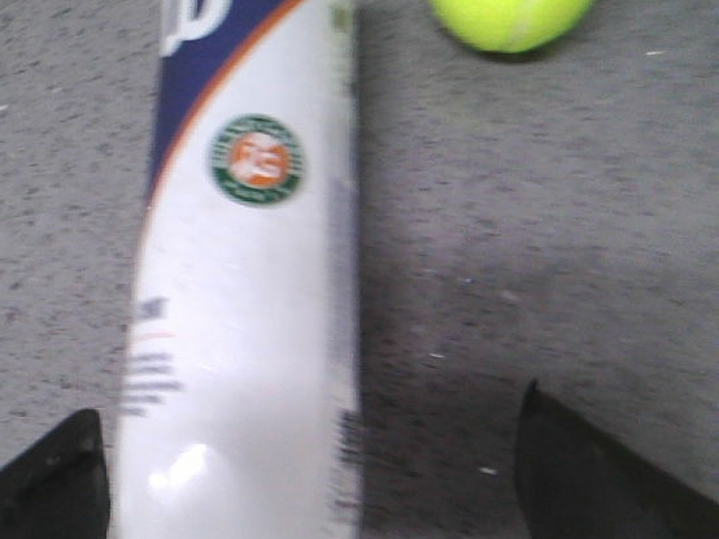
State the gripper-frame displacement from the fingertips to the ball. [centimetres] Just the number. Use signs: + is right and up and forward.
(7.2, 7.7, 16.6)
